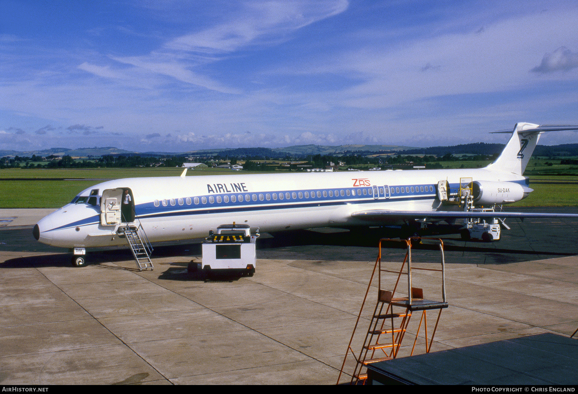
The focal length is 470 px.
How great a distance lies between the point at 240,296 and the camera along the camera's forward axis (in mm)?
14711

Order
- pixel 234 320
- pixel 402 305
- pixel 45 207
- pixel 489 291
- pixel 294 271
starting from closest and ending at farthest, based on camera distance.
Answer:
pixel 402 305
pixel 234 320
pixel 489 291
pixel 294 271
pixel 45 207

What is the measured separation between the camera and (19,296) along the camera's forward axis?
1469cm

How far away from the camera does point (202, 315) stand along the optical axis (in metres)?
12.7

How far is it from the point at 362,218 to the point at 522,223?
50.3 ft

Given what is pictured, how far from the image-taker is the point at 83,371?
29.8 feet

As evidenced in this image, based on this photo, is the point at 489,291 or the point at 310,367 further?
the point at 489,291

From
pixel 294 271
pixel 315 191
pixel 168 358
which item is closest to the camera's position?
pixel 168 358

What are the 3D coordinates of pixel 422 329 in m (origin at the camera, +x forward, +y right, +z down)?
(11.48, 3.24, 3.20)

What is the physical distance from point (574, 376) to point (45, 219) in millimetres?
18075

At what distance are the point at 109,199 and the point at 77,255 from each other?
8.71 ft

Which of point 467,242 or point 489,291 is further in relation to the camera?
point 467,242

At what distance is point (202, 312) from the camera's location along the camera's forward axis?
1305cm

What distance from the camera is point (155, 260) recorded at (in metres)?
20.9

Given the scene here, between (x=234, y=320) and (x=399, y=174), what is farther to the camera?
(x=399, y=174)

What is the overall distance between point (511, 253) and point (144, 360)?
17.9 m

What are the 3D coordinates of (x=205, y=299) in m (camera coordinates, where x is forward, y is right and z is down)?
(14.42, -2.54, 3.12)

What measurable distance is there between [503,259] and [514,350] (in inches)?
579

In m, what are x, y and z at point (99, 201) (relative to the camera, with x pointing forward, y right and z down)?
(19.08, -7.61, 0.16)

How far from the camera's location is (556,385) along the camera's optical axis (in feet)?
17.7

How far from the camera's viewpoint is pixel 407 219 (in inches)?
955

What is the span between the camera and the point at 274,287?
51.8 ft

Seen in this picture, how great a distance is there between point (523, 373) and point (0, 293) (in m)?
15.3
